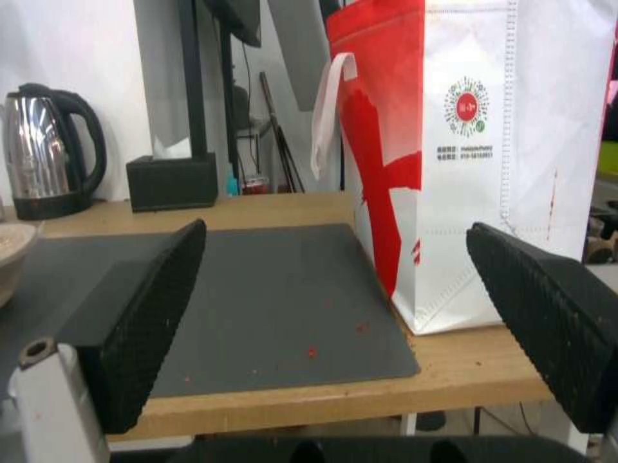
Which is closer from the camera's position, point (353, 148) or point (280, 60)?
point (353, 148)

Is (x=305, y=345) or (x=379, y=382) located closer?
(x=379, y=382)

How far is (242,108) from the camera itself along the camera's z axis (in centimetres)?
194.0

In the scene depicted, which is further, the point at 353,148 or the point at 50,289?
the point at 50,289

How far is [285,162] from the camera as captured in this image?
301.6 centimetres

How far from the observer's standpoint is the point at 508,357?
12.94 inches

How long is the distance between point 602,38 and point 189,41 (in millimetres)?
909

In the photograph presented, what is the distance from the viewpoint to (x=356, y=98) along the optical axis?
0.371 meters

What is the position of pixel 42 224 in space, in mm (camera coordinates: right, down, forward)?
(-620, -20, 717)

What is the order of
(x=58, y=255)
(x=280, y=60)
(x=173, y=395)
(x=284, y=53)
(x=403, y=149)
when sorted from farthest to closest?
1. (x=280, y=60)
2. (x=284, y=53)
3. (x=58, y=255)
4. (x=403, y=149)
5. (x=173, y=395)

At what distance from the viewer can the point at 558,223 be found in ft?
1.085

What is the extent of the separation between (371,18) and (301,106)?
182.3 cm

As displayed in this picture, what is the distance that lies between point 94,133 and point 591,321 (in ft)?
3.166

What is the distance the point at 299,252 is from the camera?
0.574m

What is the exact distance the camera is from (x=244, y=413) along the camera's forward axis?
291mm

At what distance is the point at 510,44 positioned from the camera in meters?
0.304

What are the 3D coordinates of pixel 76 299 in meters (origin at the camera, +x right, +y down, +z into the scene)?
(-0.328, 0.068, 0.435)

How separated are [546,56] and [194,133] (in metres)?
0.836

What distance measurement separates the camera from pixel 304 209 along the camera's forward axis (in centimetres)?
80.7

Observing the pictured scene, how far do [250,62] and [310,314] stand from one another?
2717mm

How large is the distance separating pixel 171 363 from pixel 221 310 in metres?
0.093

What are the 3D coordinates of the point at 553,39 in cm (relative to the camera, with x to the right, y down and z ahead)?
(23.6, -14.3, 29.9)

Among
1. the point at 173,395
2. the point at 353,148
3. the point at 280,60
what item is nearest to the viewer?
the point at 173,395
